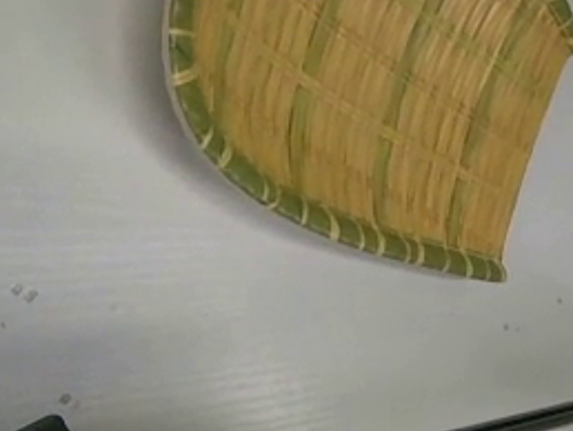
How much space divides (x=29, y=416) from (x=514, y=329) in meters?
0.27

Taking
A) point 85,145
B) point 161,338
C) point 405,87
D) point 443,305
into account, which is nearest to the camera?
point 85,145

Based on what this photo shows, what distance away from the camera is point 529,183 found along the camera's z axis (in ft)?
1.49

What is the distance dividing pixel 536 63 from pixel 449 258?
0.10m

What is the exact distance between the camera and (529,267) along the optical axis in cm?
46.2

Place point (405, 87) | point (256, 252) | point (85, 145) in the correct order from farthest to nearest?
point (405, 87), point (256, 252), point (85, 145)

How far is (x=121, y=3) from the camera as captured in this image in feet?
0.99

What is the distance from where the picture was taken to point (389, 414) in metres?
0.40

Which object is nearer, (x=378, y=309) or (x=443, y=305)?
(x=378, y=309)

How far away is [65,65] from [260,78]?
7.0 cm

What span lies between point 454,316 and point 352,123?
4.91 inches

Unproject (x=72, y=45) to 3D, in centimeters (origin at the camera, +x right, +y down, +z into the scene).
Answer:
(-6.7, -5.3, 29.3)

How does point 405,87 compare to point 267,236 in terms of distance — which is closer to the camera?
point 267,236

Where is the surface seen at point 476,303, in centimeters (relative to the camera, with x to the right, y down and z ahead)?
(9.7, 4.5, 43.8)

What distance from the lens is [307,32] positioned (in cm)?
34.3

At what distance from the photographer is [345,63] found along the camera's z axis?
0.36m

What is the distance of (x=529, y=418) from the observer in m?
0.48

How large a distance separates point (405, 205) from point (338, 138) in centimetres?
4.1

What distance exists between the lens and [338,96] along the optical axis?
1.162 ft

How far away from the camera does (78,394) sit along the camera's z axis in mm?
303

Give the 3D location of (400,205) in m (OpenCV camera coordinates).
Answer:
(0.048, -0.004, 0.363)

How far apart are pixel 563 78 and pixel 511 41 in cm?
8.1
